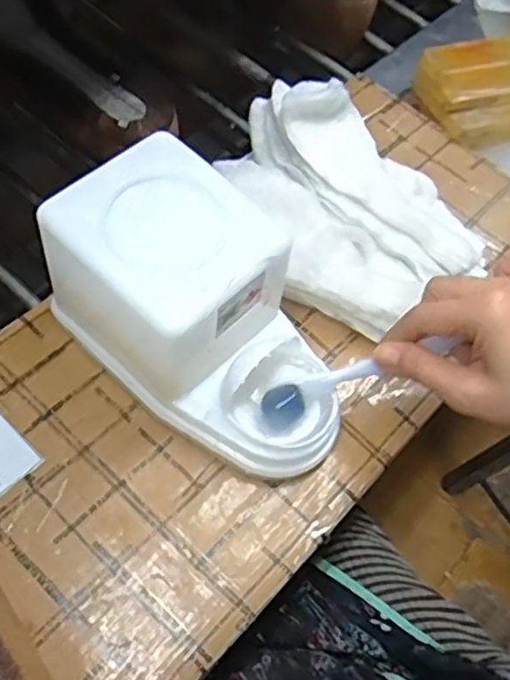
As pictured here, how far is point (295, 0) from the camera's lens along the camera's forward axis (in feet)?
2.149

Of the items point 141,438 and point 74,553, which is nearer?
point 74,553

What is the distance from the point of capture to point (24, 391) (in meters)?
0.411

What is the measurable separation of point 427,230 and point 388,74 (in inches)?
8.68

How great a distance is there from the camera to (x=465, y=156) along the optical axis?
0.566m

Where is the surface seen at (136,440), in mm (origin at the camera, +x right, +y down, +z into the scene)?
(-72, 61, 405)

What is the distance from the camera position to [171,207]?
0.365 m

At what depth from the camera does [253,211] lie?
1.223 feet

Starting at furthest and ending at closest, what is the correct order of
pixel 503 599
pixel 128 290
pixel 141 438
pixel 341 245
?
pixel 503 599
pixel 341 245
pixel 141 438
pixel 128 290

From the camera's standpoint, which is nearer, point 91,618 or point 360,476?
point 91,618

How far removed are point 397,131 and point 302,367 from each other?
0.262 metres

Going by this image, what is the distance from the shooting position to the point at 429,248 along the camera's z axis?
47.7 centimetres

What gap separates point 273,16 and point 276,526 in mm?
523

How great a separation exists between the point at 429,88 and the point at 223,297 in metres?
0.354

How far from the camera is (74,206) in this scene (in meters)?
0.356

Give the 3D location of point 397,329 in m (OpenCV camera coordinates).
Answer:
(0.078, -0.006, 0.371)

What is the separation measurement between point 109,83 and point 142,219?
0.247 meters

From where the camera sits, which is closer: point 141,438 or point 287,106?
point 141,438

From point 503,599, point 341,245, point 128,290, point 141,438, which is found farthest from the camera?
point 503,599

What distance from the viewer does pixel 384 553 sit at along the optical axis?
545 mm

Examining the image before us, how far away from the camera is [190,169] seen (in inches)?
15.01

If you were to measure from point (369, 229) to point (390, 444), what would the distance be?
151mm

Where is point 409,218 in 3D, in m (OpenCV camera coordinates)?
(0.109, -0.086, 0.486)
